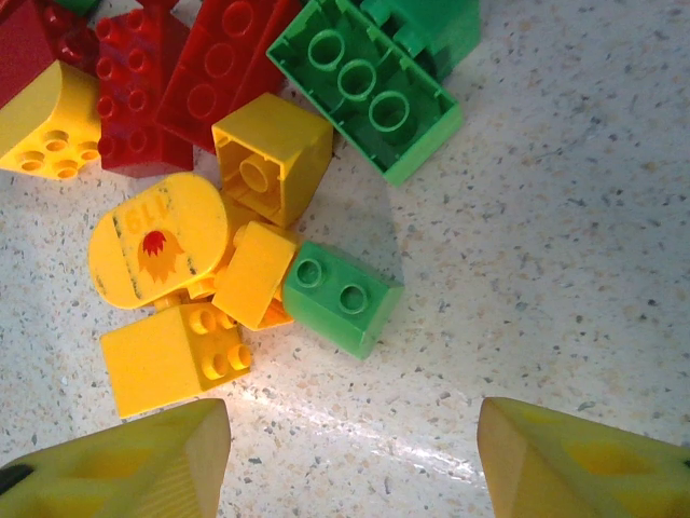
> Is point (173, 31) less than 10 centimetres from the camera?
no
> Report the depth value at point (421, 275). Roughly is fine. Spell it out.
fifteen centimetres
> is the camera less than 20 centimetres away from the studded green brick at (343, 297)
yes
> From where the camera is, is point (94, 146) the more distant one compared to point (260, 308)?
yes
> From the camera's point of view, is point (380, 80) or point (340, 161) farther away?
point (340, 161)
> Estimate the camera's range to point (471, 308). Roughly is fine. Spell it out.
fifteen centimetres
